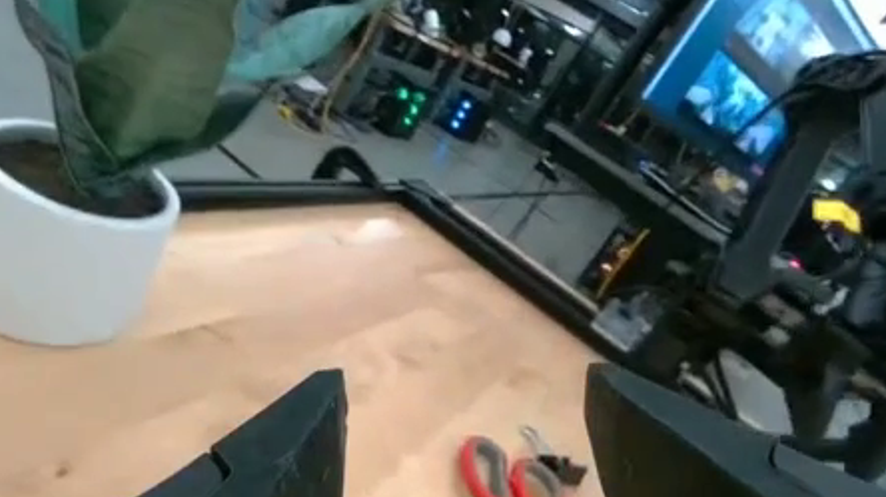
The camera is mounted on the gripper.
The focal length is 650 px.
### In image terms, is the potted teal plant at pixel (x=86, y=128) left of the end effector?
Yes

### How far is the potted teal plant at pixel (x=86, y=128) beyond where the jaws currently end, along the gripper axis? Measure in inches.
7.2 inches

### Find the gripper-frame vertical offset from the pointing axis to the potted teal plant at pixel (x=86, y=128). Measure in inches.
Up by 0.8 inches

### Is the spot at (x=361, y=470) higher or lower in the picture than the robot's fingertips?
Lower

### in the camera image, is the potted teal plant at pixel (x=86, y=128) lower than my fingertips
No

